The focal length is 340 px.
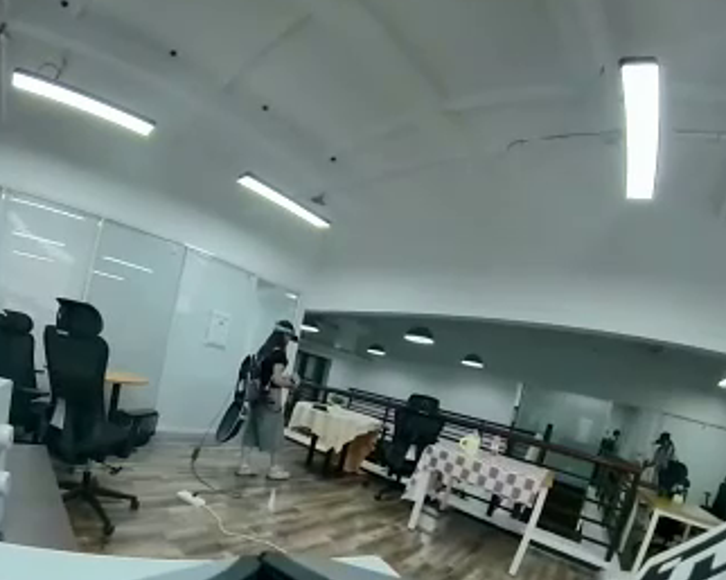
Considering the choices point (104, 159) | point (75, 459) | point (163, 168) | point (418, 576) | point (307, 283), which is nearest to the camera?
point (75, 459)

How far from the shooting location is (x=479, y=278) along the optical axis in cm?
409.2

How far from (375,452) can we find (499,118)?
12.770ft

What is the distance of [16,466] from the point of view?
433 millimetres

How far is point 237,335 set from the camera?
14.621 ft

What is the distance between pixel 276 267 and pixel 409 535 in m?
3.960

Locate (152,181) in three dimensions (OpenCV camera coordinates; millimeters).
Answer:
(-2374, -1445, 3656)

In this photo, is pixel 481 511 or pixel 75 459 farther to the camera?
pixel 481 511

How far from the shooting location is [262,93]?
3.381m

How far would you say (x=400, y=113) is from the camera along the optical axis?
11.692ft

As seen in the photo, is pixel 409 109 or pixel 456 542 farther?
pixel 409 109

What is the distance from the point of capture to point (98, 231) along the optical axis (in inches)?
121.88

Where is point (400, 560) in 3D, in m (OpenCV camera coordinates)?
(0.385, 1.804, 1.943)

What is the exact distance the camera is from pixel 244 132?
12.632ft

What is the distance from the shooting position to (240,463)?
10.035ft

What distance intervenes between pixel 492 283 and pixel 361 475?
8.993 feet

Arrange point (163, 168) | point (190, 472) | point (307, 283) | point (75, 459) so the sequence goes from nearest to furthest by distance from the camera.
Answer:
point (75, 459), point (190, 472), point (163, 168), point (307, 283)

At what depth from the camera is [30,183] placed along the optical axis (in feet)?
8.349

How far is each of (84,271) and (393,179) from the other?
382.4 cm

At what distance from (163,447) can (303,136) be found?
3815 millimetres

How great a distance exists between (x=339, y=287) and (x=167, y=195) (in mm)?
2661

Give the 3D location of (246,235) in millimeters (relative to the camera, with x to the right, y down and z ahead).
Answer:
(-1564, -809, 4711)
